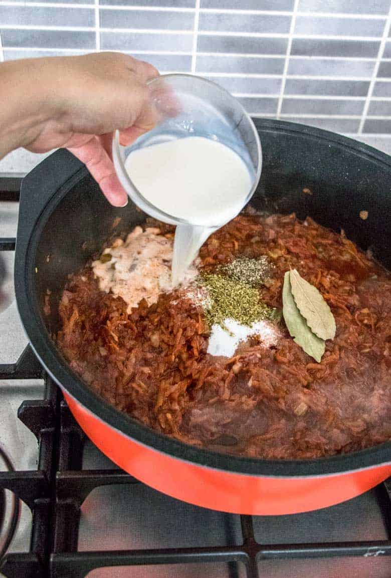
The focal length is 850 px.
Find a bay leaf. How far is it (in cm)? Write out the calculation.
Location: (300, 324)
Edge pixels: (284, 274), (318, 362)
Apparent size = sqrt((318 - 284)**2 + (362 - 274)**2) = 94 px
True size ~ 6.7 cm
Depth = focal length * true size / apparent size = 850 * 6.7 / 94 = 60.6 cm
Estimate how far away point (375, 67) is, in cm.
67.4
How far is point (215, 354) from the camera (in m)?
0.595
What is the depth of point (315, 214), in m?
0.701
